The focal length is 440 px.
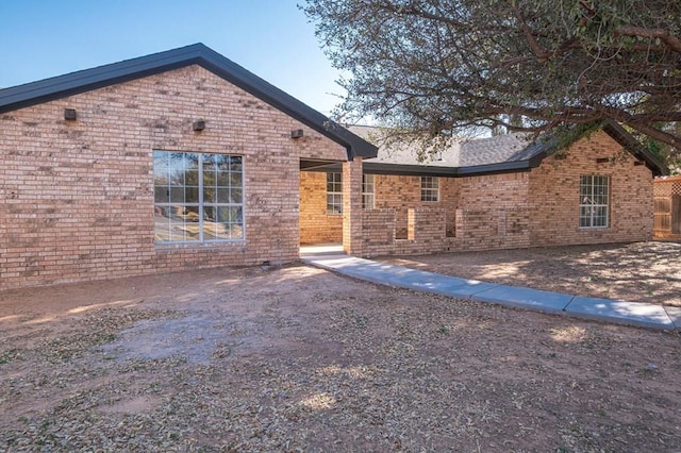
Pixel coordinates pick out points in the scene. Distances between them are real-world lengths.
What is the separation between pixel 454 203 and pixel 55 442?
16.8 metres

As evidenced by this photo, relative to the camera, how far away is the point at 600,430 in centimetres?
317

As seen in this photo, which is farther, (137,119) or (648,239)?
(648,239)

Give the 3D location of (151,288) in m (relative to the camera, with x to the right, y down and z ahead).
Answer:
(-3.56, 1.17, 8.28)

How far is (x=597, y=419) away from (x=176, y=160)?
29.6ft

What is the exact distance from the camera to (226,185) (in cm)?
1034

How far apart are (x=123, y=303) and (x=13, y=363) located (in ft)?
8.89

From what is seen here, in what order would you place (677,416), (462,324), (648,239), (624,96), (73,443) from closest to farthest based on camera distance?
(73,443)
(677,416)
(462,324)
(624,96)
(648,239)

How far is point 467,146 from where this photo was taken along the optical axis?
20.5m

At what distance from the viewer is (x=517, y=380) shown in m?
4.07

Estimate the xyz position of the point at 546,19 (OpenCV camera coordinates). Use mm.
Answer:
(2708, -2722, 5773)

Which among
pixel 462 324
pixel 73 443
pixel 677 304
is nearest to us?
pixel 73 443

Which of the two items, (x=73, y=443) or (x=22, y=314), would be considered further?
(x=22, y=314)

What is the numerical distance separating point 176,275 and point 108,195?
2.15m

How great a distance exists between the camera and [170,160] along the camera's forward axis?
9711 mm

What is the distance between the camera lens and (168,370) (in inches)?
167

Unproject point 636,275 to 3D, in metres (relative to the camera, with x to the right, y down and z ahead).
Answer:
(6.71, 1.12, 9.95)

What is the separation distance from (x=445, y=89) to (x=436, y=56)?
652 mm

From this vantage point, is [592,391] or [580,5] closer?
[592,391]

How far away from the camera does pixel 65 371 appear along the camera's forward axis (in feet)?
13.8

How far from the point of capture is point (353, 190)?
11812 millimetres

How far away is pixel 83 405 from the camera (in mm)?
3465

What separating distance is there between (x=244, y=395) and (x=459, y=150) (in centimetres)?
1821
